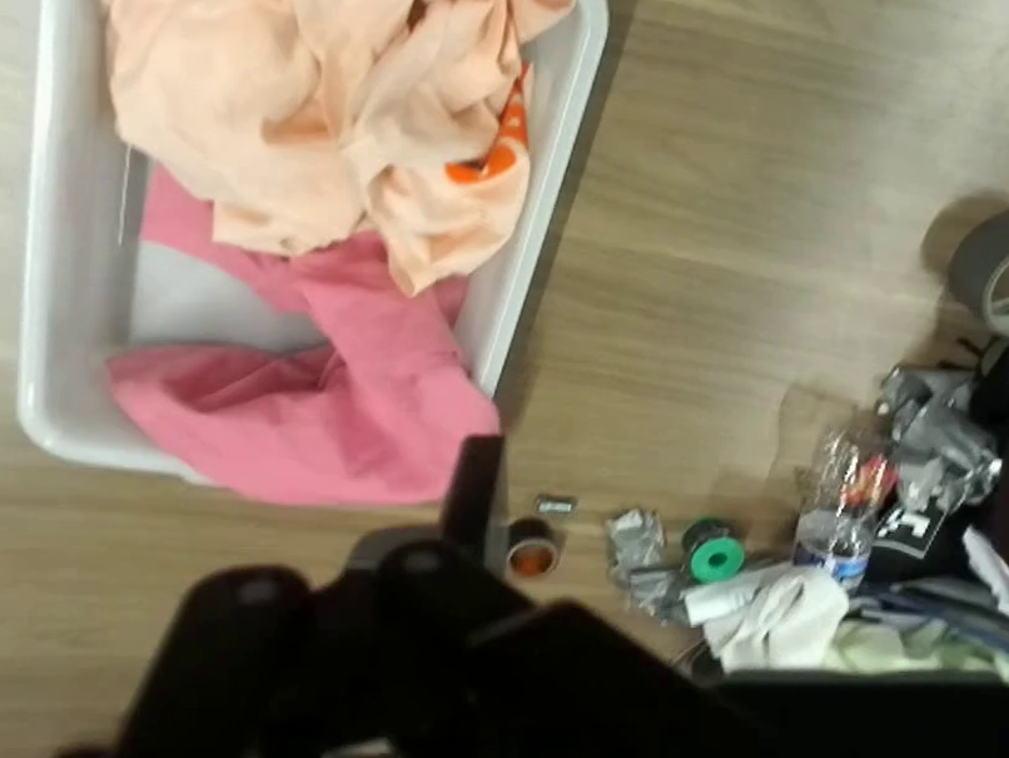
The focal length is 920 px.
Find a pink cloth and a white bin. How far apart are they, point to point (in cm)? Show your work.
Pink cloth: at (336, 422), depth ≈ 58.0 cm
White bin: at (113, 291), depth ≈ 60.2 cm
Difference across the image ≈ 17.3 cm
Depth difference = 60.2 − 58.0 = 2.2 cm
Distance = √(difference across the image² + depth difference²) = √(17.3² + 2.2²) = 17.4 cm
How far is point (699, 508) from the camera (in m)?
0.81
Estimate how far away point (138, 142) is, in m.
0.51
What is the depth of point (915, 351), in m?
0.76
